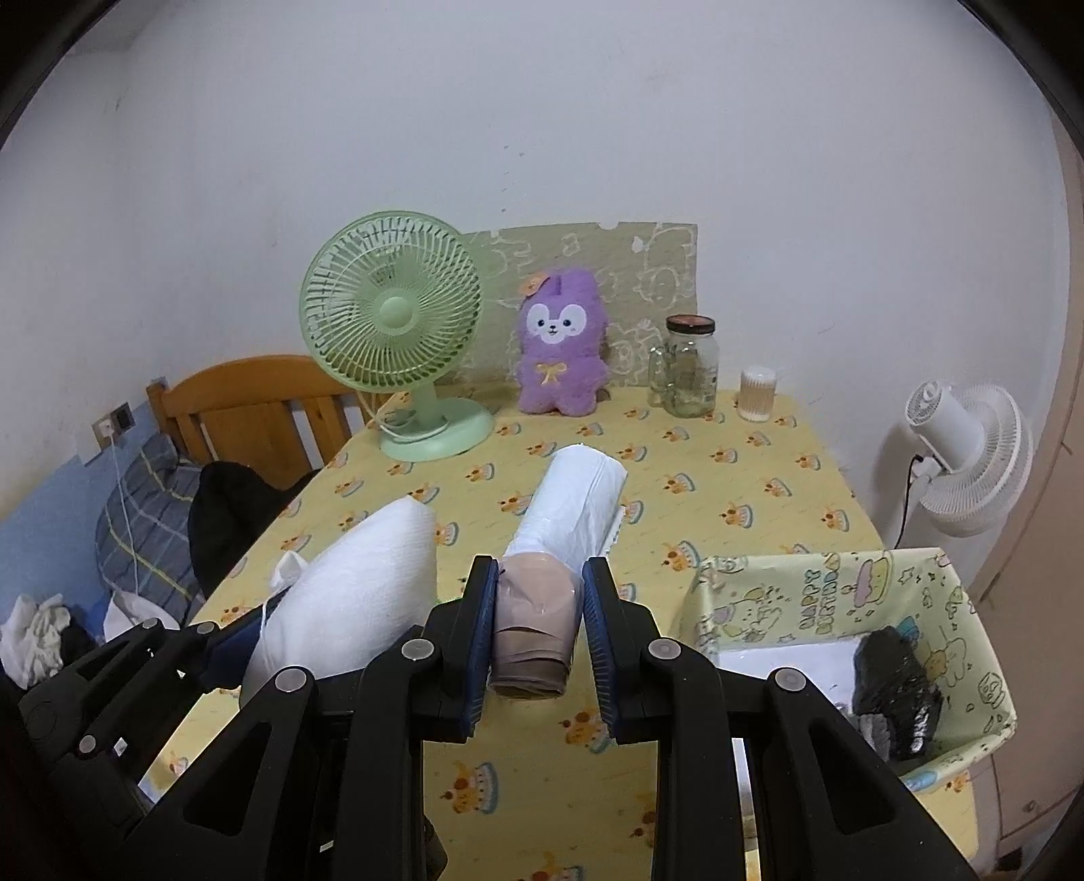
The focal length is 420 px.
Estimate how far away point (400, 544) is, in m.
0.122
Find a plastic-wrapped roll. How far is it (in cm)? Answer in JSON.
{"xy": [570, 521], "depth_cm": 12.6}
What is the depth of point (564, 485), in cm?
13.8
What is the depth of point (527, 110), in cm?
47.7
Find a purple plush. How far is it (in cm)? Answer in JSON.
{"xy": [562, 371], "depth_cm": 59.2}
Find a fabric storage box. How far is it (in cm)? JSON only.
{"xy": [792, 598], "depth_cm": 21.8}
